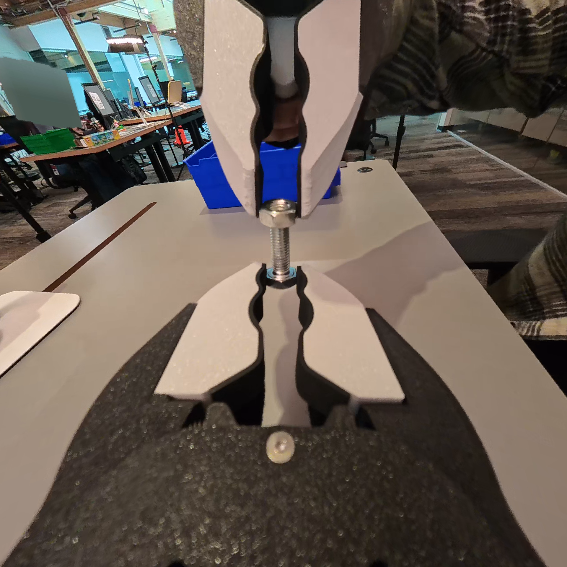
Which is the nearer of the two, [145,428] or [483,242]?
[145,428]

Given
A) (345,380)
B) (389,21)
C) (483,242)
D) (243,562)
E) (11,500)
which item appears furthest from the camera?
(483,242)

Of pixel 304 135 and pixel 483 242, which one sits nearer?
pixel 304 135

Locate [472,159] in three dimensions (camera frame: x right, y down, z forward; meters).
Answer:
(1.995, -1.305, 2.505)

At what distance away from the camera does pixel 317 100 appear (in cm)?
10.1

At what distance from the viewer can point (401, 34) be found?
176 millimetres

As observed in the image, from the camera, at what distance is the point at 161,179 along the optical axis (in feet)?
9.997

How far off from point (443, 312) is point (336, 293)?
19.7cm

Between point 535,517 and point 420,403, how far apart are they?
15.7 cm

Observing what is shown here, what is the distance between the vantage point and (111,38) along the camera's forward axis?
210.6 centimetres

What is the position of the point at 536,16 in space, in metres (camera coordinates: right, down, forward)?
(0.197, -0.208, 0.186)

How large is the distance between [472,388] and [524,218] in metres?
2.087

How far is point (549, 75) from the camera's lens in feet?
0.690

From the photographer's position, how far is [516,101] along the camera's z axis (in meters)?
0.232

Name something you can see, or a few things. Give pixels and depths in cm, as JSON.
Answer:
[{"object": "blue bin", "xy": [214, 181], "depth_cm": 46.6}, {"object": "grey table", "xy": [153, 245], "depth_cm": 43.3}, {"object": "silver bolt", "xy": [278, 251], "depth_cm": 11.9}, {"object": "silver hex nut", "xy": [277, 214], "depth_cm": 10.6}, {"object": "dark strip", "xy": [101, 245], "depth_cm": 46.2}]

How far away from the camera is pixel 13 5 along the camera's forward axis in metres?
4.855

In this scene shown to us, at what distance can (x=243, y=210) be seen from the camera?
496mm

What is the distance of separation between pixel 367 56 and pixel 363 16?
0.016 meters
